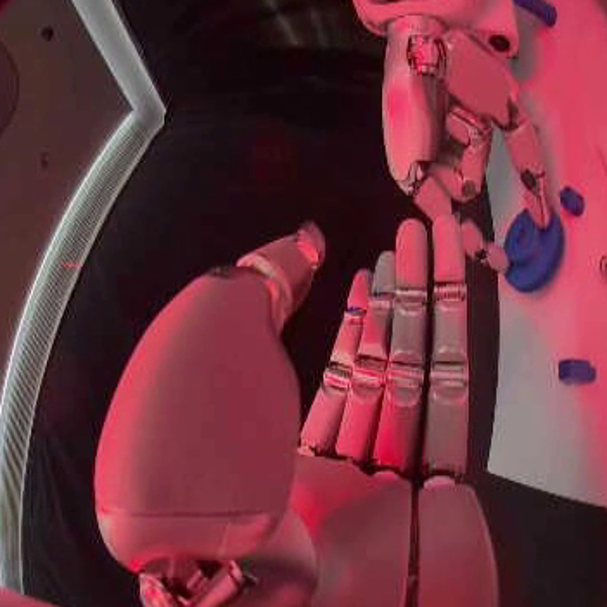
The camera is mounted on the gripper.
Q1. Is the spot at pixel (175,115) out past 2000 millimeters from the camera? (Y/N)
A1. N

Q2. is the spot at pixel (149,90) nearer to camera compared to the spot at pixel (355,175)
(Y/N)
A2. N

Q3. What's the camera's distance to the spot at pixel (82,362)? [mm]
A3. approx. 691 millimeters

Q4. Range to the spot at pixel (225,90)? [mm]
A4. approx. 1139 millimeters

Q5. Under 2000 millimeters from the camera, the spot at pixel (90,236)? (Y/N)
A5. Y

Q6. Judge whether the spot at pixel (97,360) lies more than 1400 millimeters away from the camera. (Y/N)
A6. N

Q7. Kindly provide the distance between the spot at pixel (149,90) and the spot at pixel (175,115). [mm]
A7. approx. 268 millimeters

